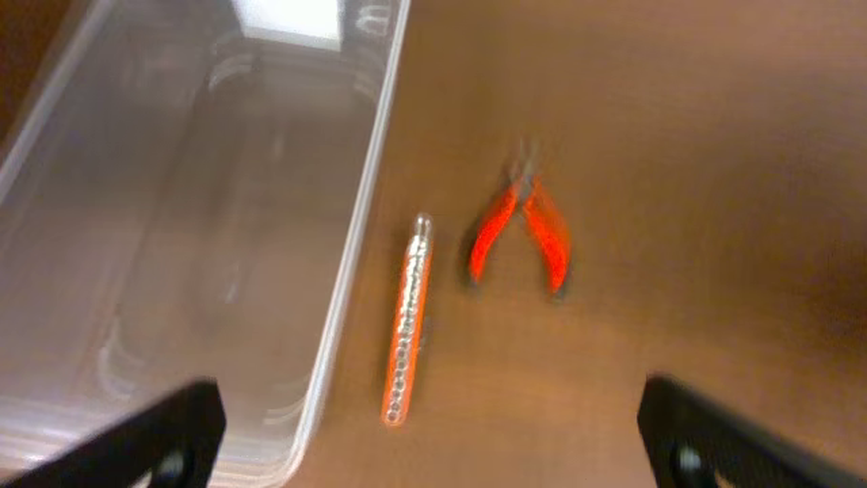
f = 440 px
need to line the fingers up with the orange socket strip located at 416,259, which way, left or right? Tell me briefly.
Looks like left.
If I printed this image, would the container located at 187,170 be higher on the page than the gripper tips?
Yes.
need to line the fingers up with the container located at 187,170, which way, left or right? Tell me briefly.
Looks like left.
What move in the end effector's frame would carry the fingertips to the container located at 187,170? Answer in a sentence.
The gripper should go 19.2 cm left, 2.5 cm down and 25.9 cm forward.
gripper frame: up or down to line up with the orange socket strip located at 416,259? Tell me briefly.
Go down.
